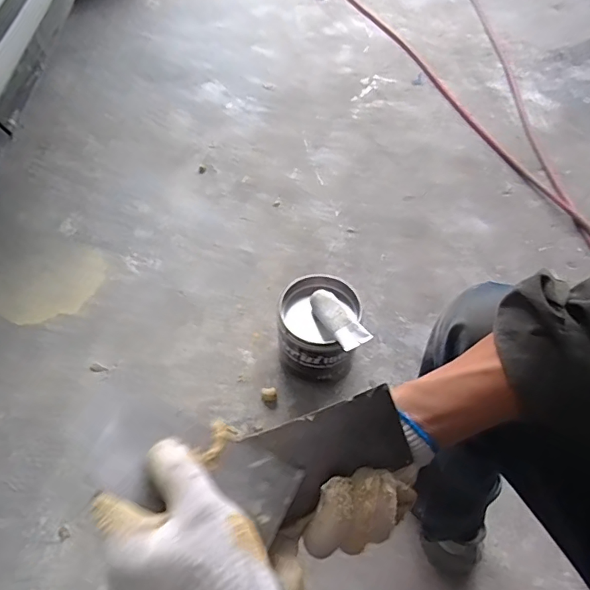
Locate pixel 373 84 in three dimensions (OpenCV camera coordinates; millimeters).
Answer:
(243, -639, 1452)

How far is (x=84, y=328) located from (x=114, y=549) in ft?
2.572

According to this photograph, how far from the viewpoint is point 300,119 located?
1.340 meters

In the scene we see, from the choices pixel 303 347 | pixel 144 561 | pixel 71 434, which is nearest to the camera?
pixel 144 561

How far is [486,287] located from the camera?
0.460 m

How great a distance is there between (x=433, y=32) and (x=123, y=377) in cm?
152.4

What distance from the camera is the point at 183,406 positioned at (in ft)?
2.931

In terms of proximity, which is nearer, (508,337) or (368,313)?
(508,337)

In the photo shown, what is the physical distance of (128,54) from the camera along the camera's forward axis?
1.510 m

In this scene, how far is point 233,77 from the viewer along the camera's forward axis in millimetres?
1435

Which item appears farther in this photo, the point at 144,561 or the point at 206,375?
the point at 206,375

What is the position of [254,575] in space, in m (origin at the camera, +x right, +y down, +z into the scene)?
(-0.022, 0.157, 0.254)

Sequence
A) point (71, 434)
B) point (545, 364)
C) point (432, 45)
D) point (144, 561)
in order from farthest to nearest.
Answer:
point (432, 45) > point (71, 434) > point (545, 364) > point (144, 561)

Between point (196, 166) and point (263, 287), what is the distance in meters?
0.407

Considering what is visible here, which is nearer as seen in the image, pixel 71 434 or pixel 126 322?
pixel 71 434

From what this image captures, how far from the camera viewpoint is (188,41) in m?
1.605

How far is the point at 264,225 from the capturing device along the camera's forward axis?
3.691ft

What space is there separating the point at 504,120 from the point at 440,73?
28.1 centimetres

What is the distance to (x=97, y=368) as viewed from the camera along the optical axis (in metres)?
0.923

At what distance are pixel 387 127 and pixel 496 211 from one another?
39.8 cm

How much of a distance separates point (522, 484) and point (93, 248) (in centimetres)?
96.7

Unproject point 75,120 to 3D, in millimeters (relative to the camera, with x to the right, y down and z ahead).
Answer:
(-585, -466, 1323)

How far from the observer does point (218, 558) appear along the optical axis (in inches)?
9.99
